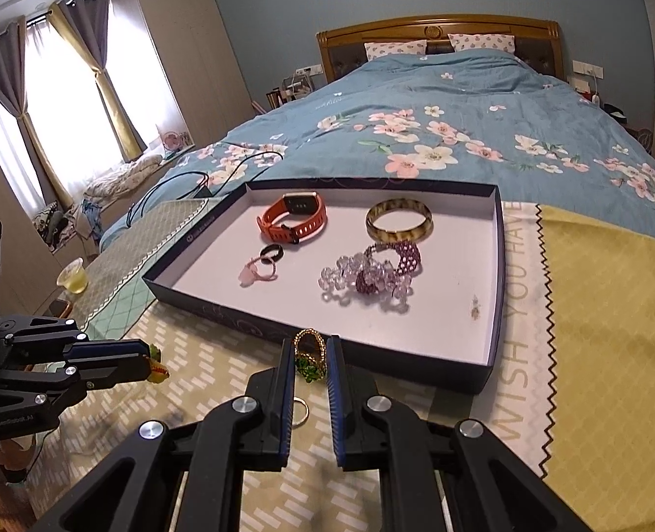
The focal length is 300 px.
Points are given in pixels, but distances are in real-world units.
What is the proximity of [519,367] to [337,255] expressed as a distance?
17.2 centimetres

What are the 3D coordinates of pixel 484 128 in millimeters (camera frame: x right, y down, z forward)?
(437, -378, 685)

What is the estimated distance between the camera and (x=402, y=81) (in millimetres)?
1143

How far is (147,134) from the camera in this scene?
2168mm

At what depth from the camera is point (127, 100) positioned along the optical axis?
1.858 meters

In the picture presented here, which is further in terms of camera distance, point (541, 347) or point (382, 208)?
point (382, 208)

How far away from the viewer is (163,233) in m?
0.399

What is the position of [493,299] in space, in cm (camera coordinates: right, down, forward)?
(11.6, 2.3, 18.8)

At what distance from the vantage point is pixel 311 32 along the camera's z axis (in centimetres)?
193.5

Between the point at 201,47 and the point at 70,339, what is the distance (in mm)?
2906

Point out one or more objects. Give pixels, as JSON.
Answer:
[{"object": "yellow cloth", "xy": [611, 351]}, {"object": "green ornament", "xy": [309, 356]}, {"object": "black cable", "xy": [203, 174]}]

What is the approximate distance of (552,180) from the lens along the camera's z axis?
42.0 cm

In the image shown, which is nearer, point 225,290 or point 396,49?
point 225,290

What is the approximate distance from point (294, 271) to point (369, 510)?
7.70 inches

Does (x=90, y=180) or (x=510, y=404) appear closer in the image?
(x=510, y=404)

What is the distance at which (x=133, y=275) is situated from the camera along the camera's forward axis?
330mm

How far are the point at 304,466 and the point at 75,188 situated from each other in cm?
263.9

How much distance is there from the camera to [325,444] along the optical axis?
5.67 inches
